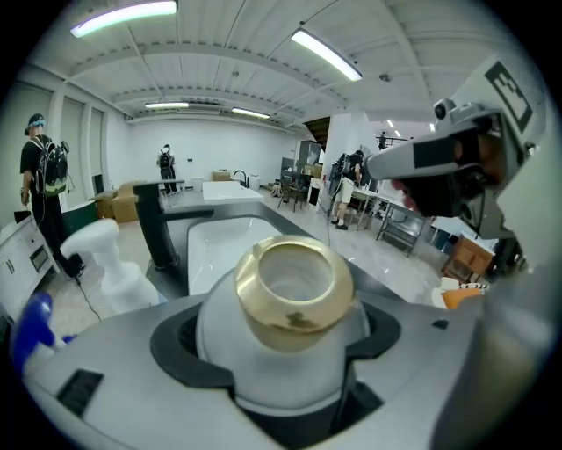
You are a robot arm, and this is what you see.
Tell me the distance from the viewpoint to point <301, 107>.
3.35 meters.

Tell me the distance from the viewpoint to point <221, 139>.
4.29 meters.

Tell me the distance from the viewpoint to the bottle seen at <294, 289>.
0.07 meters.

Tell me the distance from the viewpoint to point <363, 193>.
2.46 meters.

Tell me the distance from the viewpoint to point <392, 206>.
1.97 meters.

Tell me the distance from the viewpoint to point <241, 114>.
3.97 meters.

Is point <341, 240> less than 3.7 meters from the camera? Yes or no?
Yes.

